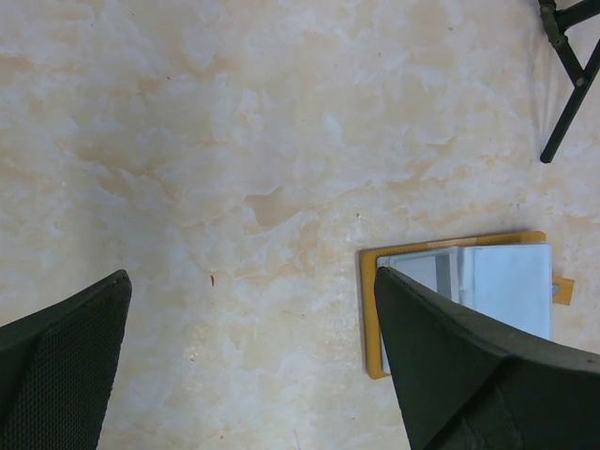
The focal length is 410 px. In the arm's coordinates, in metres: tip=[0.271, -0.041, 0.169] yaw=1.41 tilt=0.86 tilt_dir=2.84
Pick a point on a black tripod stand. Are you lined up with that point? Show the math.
Black tripod stand: pixel (562, 22)
Where the gripper would land if lowered straight down: (222, 246)
Gap right in the image ≈ 0.260 m
Gap up in the image ≈ 0.172 m
Image right, in the arm's axes = (cos(yaw), sin(yaw)) = (cos(1.41), sin(1.41)) = (0.160, 0.987)
Image up, in the arm's axes = (-sin(yaw), cos(yaw)) = (-0.987, 0.160)
Move = gap right · image right + gap up · image up = 0.260 · (0.160, 0.987) + 0.172 · (-0.987, 0.160) = (-0.128, 0.284) m
Goal = tip + move = (0.271, -0.041) + (-0.128, 0.284) = (0.143, 0.243) m
Distance to move = √((-0.128)² + 0.284²) = 0.312 m
Lined up (within 0.02 m)? 0.312 ≥ 0.02, so no
